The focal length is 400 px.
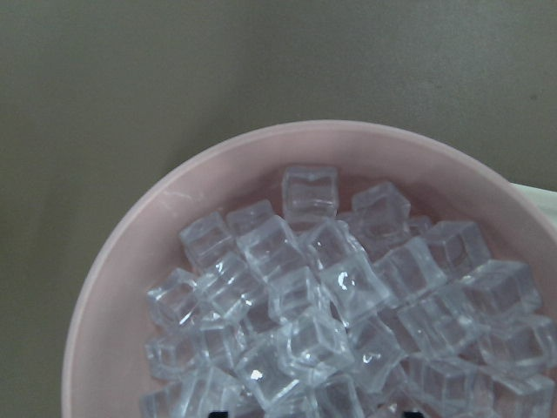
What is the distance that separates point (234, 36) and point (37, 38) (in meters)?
0.144

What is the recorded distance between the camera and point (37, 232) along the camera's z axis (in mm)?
274

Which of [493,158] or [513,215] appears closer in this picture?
[513,215]

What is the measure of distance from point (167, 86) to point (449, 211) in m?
0.194

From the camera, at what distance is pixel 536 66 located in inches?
9.54

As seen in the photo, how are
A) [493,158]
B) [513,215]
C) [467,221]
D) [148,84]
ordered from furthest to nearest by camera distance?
[148,84], [493,158], [467,221], [513,215]

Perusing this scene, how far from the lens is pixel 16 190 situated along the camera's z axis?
0.913ft

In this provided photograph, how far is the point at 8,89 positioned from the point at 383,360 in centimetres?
30.4

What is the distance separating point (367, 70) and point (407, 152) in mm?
116

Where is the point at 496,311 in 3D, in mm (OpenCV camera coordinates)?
(89, 43, 165)

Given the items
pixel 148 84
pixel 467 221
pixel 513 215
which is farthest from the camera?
pixel 148 84

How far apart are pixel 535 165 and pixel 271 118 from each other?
0.162 metres

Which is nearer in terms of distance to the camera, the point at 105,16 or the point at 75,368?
the point at 75,368

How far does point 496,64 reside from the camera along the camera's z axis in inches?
9.66

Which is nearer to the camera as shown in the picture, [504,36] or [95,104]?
[504,36]

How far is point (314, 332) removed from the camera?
16.8 cm

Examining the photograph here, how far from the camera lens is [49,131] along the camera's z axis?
27.9 cm

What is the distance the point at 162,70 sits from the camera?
0.272 meters

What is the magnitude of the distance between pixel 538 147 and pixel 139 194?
249 millimetres

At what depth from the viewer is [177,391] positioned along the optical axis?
0.614 feet

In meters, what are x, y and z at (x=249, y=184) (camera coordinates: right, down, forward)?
(-0.014, -0.011, 0.191)

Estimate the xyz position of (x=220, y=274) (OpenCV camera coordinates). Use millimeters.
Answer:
(-28, 32, 192)

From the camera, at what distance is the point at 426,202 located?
0.189m
